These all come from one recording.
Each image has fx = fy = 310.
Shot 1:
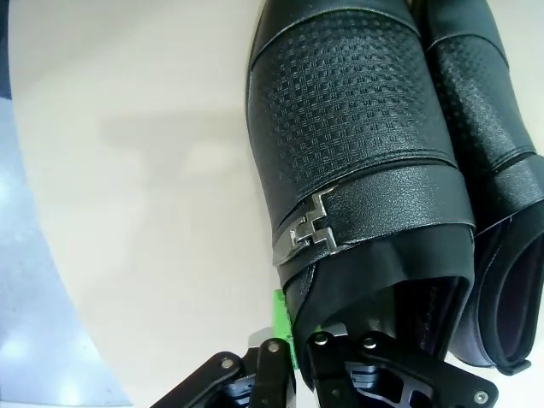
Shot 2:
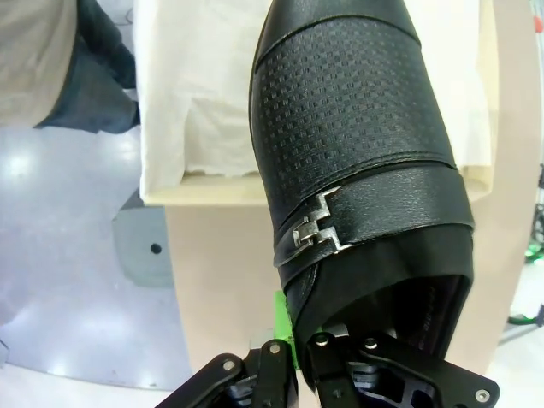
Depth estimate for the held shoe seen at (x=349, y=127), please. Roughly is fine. The depth is 10 cm.
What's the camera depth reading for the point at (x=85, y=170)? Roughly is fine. Depth: 116 cm.
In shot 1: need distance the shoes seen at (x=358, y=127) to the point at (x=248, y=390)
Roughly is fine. Around 10 cm.
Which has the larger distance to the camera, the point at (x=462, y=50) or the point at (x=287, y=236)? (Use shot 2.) The point at (x=462, y=50) sits farther back.
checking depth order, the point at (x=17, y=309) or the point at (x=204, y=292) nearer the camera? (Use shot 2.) Pretty sure it's the point at (x=204, y=292).
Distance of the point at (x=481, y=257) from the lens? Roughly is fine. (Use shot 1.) 13 cm, roughly.
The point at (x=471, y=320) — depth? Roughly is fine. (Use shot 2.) Maybe 45 cm.
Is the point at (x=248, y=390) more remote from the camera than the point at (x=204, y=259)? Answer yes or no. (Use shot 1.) No
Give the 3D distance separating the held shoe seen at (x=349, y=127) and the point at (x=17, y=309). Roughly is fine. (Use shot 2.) roughly 202 cm
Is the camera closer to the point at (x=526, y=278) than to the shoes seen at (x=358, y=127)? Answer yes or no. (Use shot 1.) No
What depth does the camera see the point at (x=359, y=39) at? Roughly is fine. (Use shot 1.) About 11 cm from the camera.
